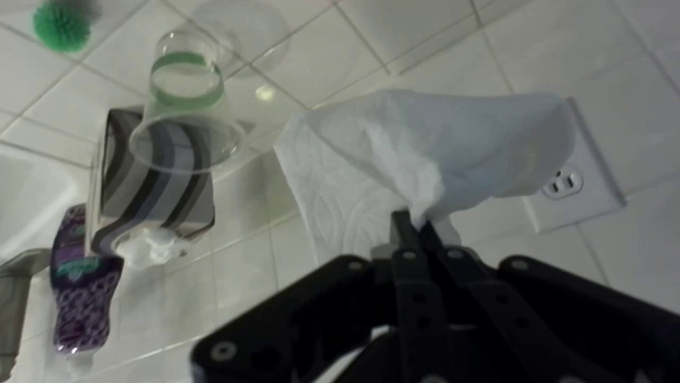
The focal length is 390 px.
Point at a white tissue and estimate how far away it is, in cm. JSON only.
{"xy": [393, 150], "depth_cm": 16.5}
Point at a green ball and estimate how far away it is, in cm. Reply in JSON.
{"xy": [60, 23], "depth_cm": 31.0}
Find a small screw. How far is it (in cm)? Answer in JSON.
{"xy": [223, 351], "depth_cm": 8.5}
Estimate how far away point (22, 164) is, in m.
0.504
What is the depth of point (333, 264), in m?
0.120
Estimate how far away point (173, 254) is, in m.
0.458
